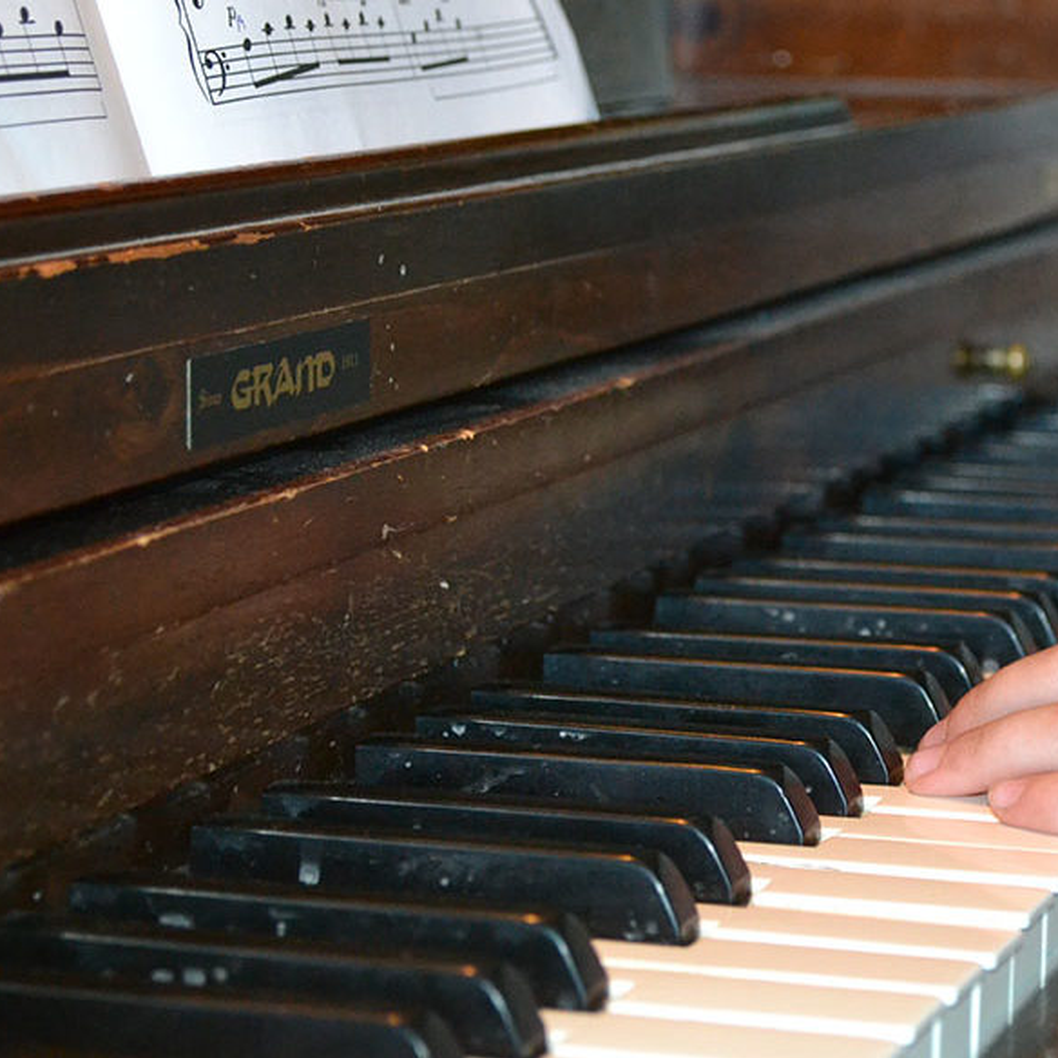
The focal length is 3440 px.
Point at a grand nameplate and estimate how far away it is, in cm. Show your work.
Location: (276, 383)
Edge pixels: (185, 413), (370, 354)
Apparent size = sqrt((370 - 185)^2 + (413 - 354)^2) = 194 px
Actual size ≈ 3.3 cm
Distance = focal length * actual size / apparent size = 3440 * 3.3 / 194 = 58.5 cm
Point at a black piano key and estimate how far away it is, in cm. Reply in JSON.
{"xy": [281, 973], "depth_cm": 49.3}
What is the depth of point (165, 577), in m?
0.55
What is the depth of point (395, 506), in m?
0.61
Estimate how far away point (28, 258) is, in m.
0.53
